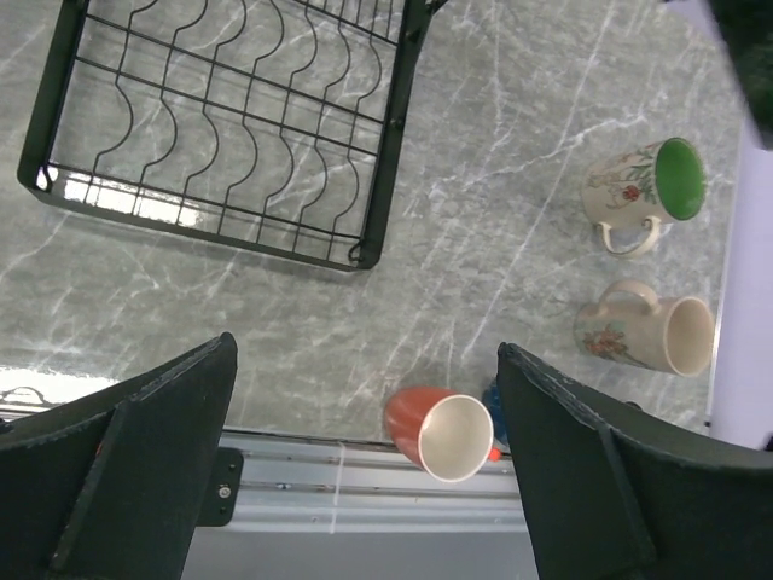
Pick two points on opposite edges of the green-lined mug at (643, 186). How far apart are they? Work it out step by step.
True span ≈ 10.6 cm
Opposite edges: (631, 152), (659, 232)
Span in the image = √((659 - 631)² + (232 - 152)²) = 85 px
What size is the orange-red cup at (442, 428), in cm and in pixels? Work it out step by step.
True span ≈ 11.3 cm
Opposite edges: (395, 394), (484, 460)
Span in the image = √((484 - 395)² + (460 - 394)²) = 111 px
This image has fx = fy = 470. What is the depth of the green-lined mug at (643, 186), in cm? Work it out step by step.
Distance = focal length × true span / span in the image = 470 × 10.6 / 85 = 58.6 cm
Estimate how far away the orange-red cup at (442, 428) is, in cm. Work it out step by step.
Distance = focal length × true span / span in the image = 470 × 11.3 / 111 = 47.8 cm
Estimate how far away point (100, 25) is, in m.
0.406
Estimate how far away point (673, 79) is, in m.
0.742
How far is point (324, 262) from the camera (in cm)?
46.4
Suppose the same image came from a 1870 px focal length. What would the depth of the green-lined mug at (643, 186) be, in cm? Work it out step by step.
Distance = focal length × true span / span in the image = 1870 × 10.6 / 85 = 233.2 cm
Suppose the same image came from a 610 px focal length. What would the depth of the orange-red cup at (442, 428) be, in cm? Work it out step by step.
Distance = focal length × true span / span in the image = 610 × 11.3 / 111 = 62.1 cm
